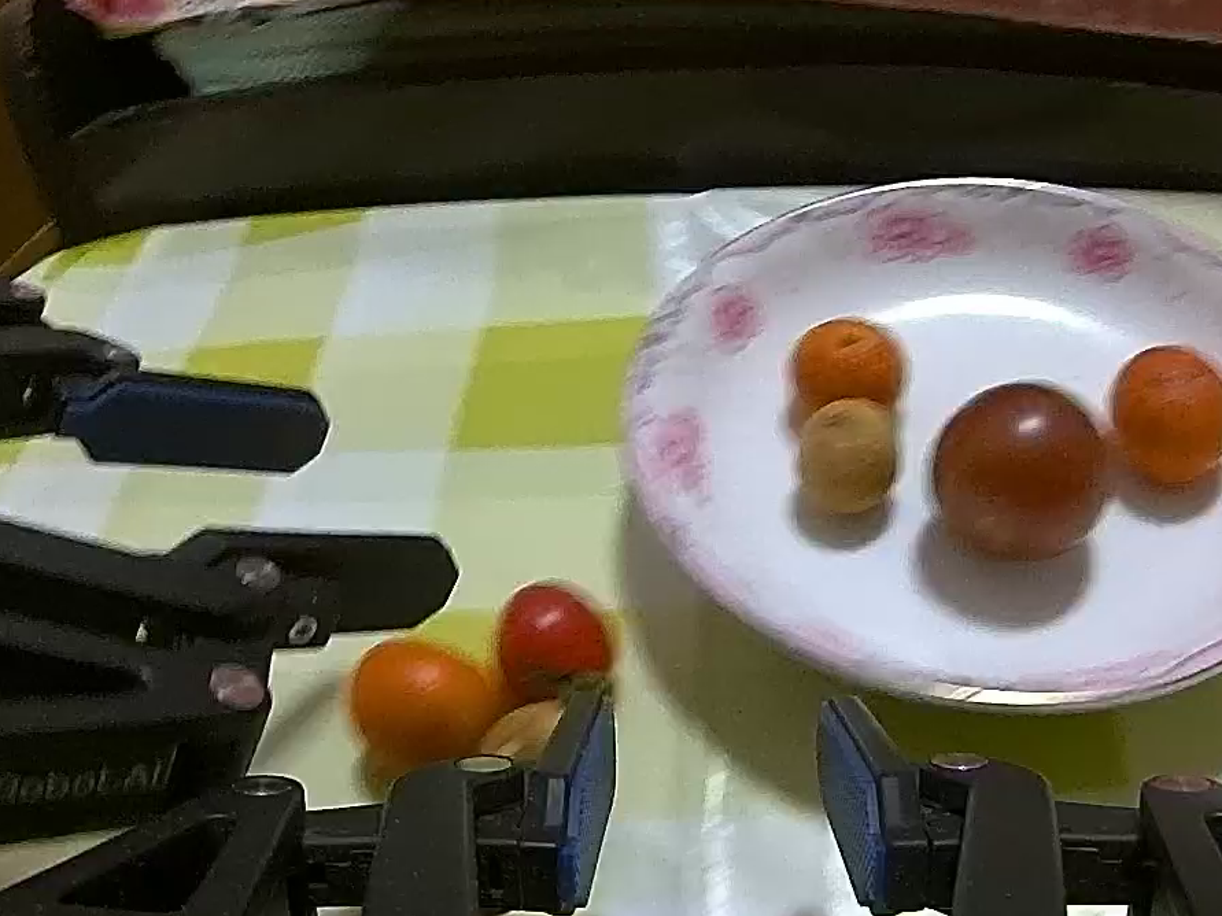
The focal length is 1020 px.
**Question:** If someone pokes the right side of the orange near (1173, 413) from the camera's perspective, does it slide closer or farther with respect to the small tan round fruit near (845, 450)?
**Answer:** Closer

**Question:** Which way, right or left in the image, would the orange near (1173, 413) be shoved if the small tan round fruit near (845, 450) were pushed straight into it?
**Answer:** Right

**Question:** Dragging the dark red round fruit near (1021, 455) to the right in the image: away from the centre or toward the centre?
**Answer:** Away from the centre

